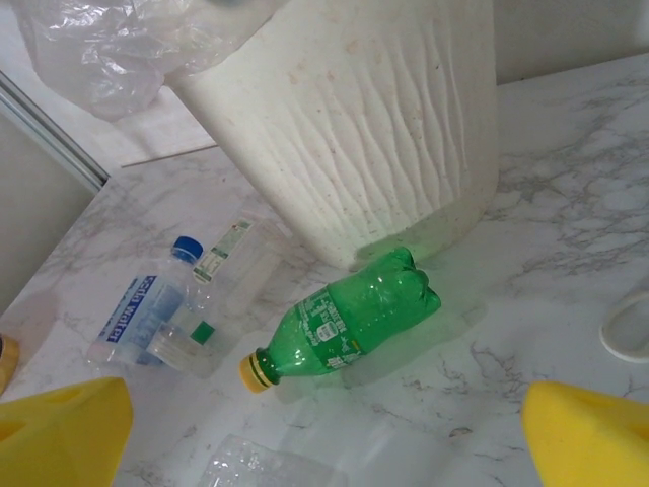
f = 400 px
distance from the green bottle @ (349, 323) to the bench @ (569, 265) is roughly 17.2 cm
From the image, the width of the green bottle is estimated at 5.8 cm.
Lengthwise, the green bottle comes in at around 14.2 cm.
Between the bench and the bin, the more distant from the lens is the bench.
